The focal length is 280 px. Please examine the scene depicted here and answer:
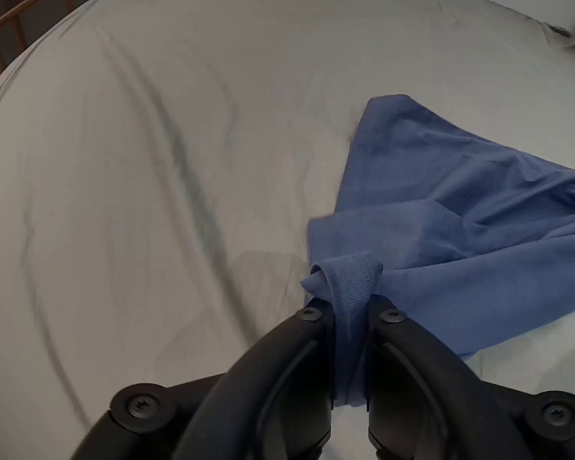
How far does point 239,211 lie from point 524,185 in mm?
255

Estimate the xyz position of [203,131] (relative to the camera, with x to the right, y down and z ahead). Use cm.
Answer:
(-8.5, -9.1, 25.4)

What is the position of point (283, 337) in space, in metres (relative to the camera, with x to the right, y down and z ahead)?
(-0.003, 0.034, 0.084)

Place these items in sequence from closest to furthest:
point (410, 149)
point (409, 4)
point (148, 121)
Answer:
1. point (410, 149)
2. point (148, 121)
3. point (409, 4)

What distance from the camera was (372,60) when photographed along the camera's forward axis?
31.9 cm

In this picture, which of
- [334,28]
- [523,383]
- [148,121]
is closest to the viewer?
[523,383]

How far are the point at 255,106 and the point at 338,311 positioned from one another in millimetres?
237

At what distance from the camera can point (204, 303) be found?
0.605 ft

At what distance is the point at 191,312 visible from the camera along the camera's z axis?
0.182m

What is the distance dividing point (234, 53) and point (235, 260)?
28.7 cm

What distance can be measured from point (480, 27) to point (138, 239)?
2.646 feet

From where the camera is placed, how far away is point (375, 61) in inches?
12.51

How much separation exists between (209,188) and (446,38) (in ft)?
1.665

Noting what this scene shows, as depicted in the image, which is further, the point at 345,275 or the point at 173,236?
the point at 173,236

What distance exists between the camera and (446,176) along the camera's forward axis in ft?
0.687

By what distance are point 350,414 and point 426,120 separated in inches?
10.77

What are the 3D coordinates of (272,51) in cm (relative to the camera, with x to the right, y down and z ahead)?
(-3.2, -23.8, 32.6)

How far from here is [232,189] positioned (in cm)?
22.4

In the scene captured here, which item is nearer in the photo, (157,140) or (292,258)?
(292,258)

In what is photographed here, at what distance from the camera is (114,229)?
20.9cm

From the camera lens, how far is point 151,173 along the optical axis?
233mm

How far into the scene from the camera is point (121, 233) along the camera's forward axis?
0.207 metres

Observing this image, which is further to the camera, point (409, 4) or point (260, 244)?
point (409, 4)
